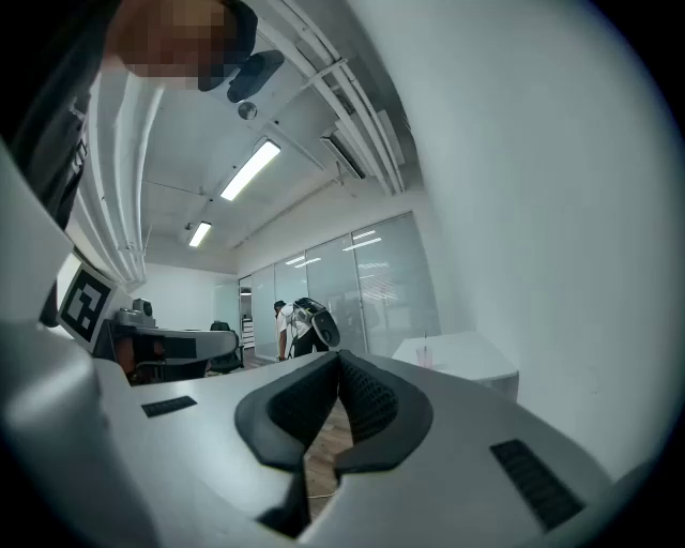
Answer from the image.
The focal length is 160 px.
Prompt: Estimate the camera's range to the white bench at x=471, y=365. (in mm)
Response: Somewhere near 572 mm.

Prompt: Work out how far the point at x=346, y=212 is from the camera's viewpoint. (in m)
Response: The depth is 2.884 m.

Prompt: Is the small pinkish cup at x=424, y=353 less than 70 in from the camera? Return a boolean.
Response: true

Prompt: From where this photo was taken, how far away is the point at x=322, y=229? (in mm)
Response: The camera is 3130 mm from the point at x=322, y=229.

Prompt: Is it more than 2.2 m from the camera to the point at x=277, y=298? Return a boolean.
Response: true

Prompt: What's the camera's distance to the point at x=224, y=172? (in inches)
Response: I'd say 82.6 in.

